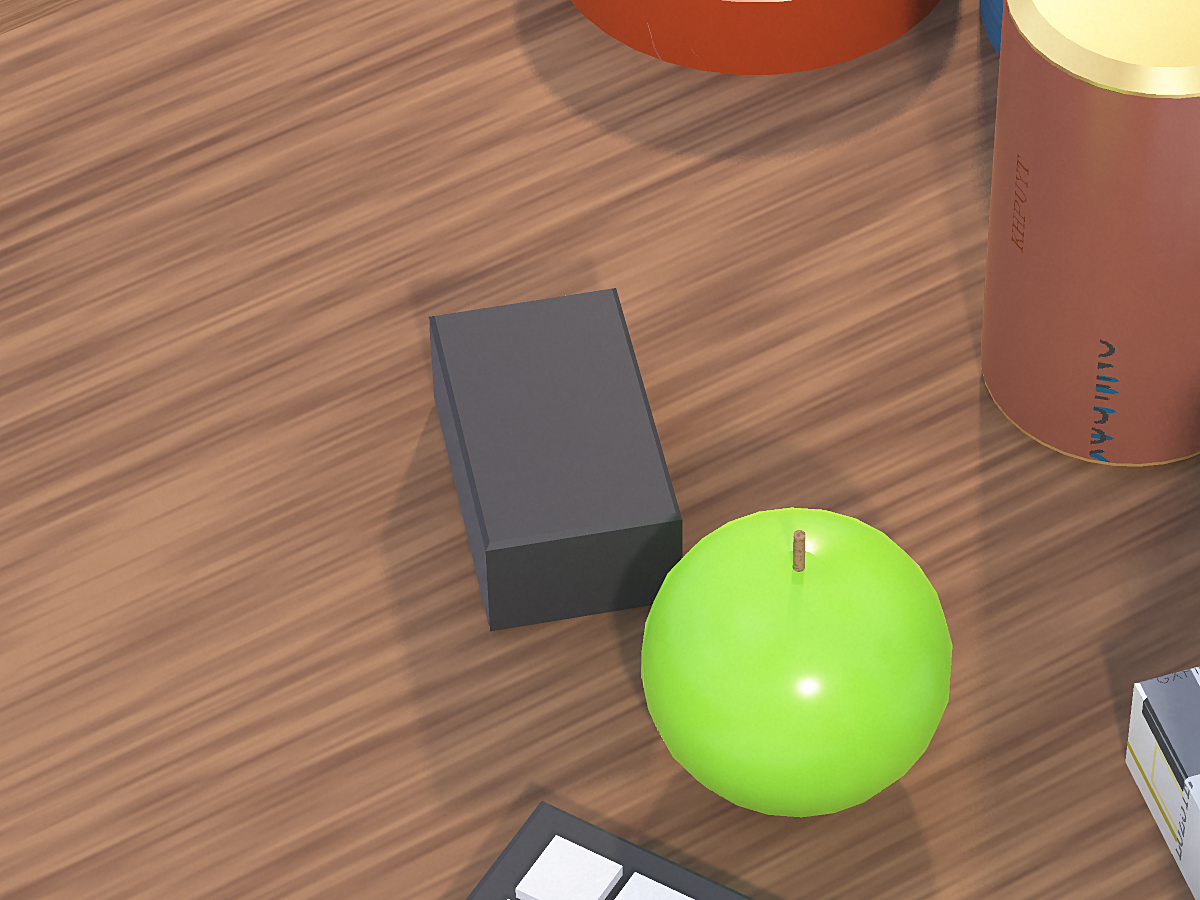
Q: I'm about to grab the block at pixel x=554, y=458. How wide is it in centimeters?
A: 4.7 cm
Q: What's the range from the camera to the block at pixel x=554, y=458 in centimeters?
A: 95.6 cm
